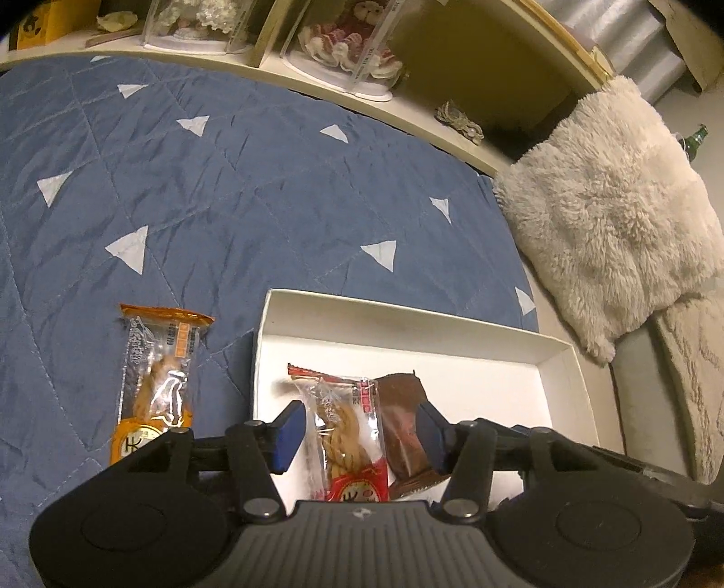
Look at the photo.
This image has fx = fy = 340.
depth at the red packet at pixel (349, 434) ... 19.5 cm.
farthest of the point at (315, 461) and the point at (591, 121) ... The point at (591, 121).
viewer distance to the point at (364, 137) ... 38.2 cm.
farther of the point at (132, 170) and the point at (491, 219) ... The point at (491, 219).
closer one (the point at (357, 130), the point at (103, 128)) ... The point at (103, 128).
the point at (491, 219) to the red packet at pixel (349, 434) straight line ... 38.3 cm.
